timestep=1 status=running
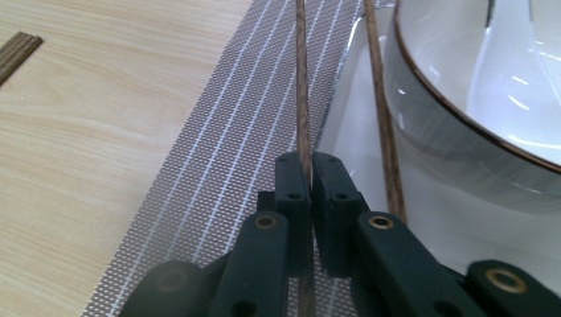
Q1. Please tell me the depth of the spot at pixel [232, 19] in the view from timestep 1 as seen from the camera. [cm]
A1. 20.5 centimetres

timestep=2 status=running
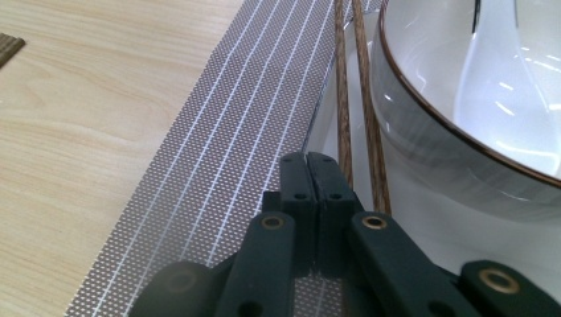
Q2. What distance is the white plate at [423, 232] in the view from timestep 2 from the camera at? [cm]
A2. 12.8 centimetres

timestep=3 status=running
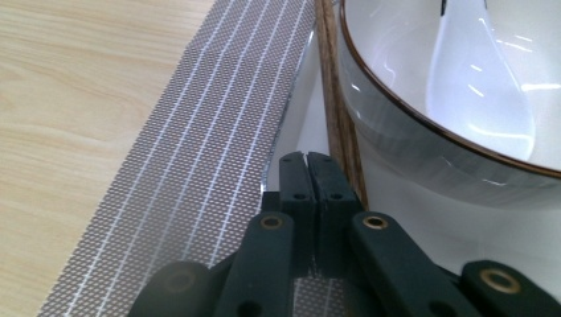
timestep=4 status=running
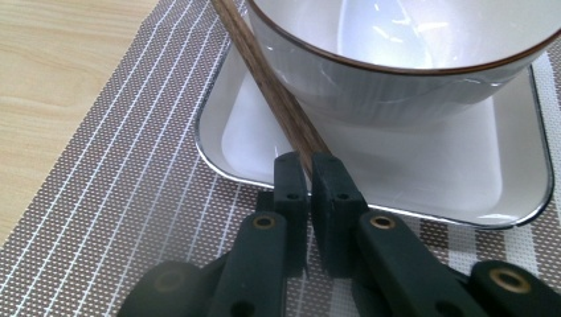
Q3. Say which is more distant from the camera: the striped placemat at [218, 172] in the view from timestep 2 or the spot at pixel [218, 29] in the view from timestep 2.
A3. the spot at pixel [218, 29] in the view from timestep 2

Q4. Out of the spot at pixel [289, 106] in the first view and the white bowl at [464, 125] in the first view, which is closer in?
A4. the white bowl at [464, 125] in the first view

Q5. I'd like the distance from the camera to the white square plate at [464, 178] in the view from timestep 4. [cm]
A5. 13.2 centimetres

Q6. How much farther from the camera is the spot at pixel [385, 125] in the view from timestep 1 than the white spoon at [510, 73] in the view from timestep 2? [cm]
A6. 3.1 centimetres

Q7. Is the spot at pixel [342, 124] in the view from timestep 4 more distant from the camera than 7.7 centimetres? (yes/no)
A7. yes

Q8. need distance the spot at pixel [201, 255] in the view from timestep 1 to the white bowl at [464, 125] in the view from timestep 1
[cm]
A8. 11.6 centimetres

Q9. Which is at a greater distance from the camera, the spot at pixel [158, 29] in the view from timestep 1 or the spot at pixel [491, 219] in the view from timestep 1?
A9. the spot at pixel [158, 29] in the view from timestep 1

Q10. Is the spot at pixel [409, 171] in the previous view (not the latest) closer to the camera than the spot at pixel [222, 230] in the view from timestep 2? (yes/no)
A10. yes

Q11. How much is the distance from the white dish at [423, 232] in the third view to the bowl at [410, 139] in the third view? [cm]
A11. 6.3 centimetres

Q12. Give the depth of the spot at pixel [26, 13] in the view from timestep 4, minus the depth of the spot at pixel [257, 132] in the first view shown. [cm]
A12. 5.5 centimetres

